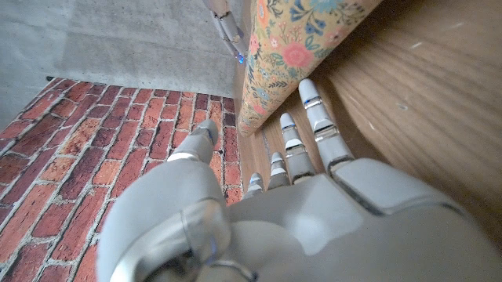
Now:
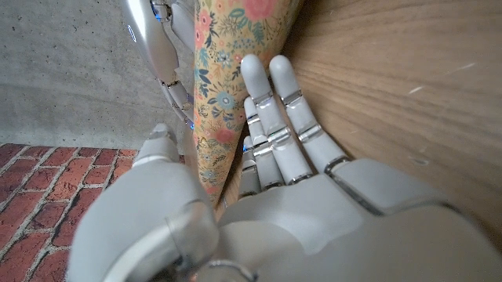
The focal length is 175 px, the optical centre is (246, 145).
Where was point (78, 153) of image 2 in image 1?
[154, 94]
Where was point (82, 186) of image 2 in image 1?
[160, 119]
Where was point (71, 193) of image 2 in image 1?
[154, 124]
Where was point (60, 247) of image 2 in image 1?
[154, 159]
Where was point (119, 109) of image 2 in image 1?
[179, 54]
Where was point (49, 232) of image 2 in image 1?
[146, 149]
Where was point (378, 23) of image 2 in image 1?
out of view
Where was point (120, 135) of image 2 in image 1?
[181, 79]
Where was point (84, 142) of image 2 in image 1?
[156, 84]
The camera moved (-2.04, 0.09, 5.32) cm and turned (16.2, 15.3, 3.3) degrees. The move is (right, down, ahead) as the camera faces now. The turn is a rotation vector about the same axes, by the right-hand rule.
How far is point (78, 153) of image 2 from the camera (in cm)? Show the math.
Same point in image 1: (154, 94)
Lens distortion: small
With the camera's turn undone = (154, 94) rotated by (-16.2, -15.3, -3.3) degrees = (87, 148)
Parallax in x = 87 − 78 = 9 px, too small to triangulate
Estimated depth ≈ 67.8 cm
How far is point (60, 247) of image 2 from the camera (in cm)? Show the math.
Same point in image 1: (154, 159)
Lens distortion: small, but non-square pixels can throw off triangulation
Estimated depth ≈ 42.0 cm
